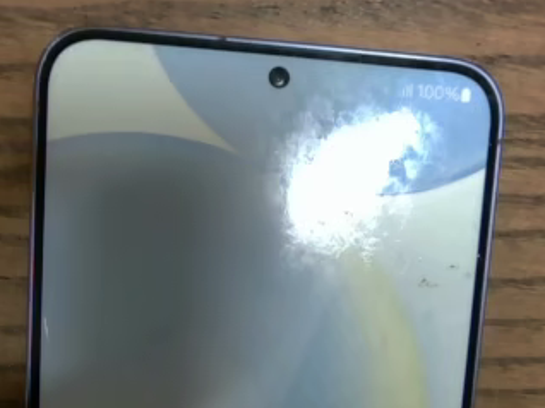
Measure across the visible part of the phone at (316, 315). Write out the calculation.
Real size ≈ 8.1 cm
Opposite edges: (31, 308), (480, 320)
Apparent size = sqrt((480 - 31)^2 + (320 - 308)^2) = 449 px
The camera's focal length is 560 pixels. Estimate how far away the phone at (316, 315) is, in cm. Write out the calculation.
Distance from the camera = focal length * real size / apparent size = 560 * 8.1 / 449 = 10.1 cm
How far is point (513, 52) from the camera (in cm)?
10.0
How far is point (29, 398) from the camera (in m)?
0.10
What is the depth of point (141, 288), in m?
0.10
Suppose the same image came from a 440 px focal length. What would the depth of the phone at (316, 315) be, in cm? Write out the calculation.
Distance from the camera = focal length * real size / apparent size = 440 * 8.1 / 449 = 7.9 cm
